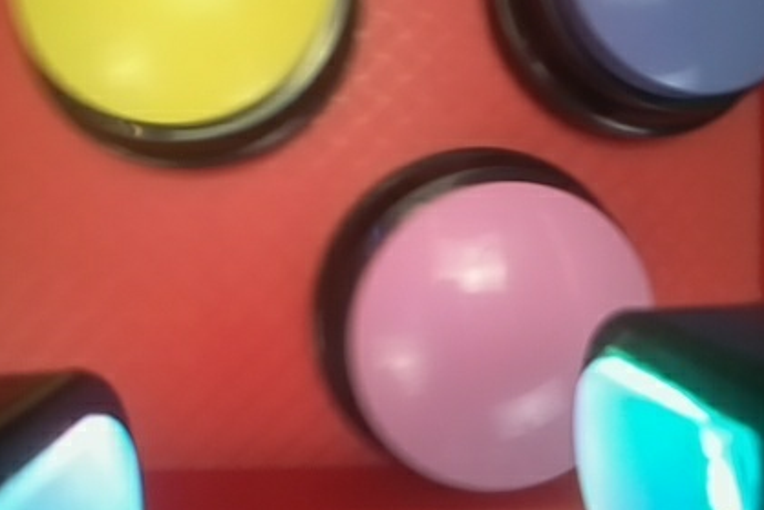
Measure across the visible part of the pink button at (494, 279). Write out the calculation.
True span ≈ 7.6 cm
Opposite edges: (407, 465), (548, 167)
Span in pixels = √((548 - 407)² + (465 - 167)²) = 330 px
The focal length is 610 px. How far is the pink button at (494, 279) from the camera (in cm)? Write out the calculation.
Depth = focal length × true span / span in pixels = 610 × 7.6 / 330 = 14.0 cm
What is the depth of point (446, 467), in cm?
13.3
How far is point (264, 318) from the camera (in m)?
0.16
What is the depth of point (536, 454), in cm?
13.5
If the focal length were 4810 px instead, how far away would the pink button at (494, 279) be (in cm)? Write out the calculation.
Depth = focal length × true span / span in pixels = 4810 × 7.6 / 330 = 110.8 cm
